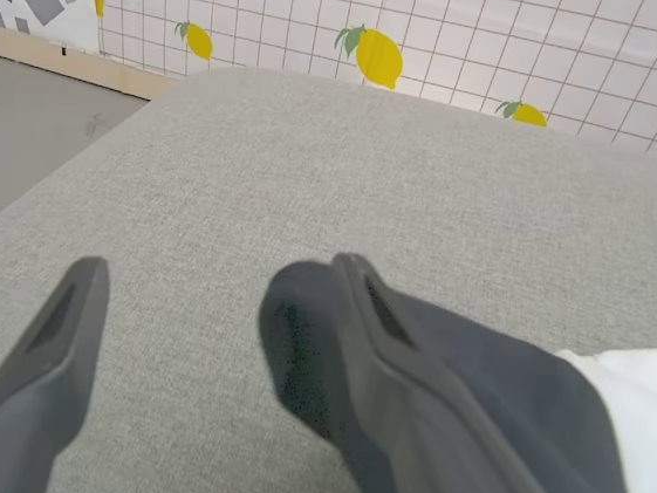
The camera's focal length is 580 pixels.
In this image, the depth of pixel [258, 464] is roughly 21.5 cm.
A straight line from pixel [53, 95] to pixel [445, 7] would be 76.2 cm long.
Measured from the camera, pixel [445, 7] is 90.7 cm away.
